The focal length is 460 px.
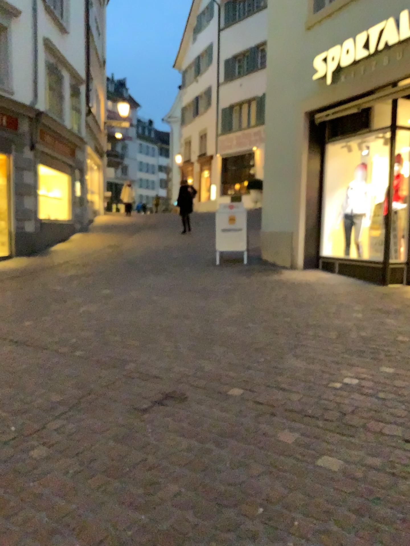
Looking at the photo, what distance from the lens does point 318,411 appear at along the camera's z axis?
255cm

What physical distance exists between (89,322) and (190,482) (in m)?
2.93

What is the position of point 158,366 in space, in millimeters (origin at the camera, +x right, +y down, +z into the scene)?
(-339, 734, 3387)

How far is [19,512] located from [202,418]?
101cm

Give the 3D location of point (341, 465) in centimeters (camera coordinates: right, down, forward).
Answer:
(61, 88, 205)

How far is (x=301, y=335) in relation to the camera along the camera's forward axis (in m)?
3.93

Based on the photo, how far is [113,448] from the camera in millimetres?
2322

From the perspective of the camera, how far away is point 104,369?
3.42 metres

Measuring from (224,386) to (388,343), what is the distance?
1.47m

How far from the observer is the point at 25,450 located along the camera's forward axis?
2.39m

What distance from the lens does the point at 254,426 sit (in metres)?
2.43

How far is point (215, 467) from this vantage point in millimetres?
2094

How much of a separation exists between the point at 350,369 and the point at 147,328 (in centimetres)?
197

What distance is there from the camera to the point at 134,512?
1835 mm

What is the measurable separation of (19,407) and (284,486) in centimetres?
179

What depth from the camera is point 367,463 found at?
6.72 feet

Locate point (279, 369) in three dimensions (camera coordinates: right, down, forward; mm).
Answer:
(524, 707, 3193)
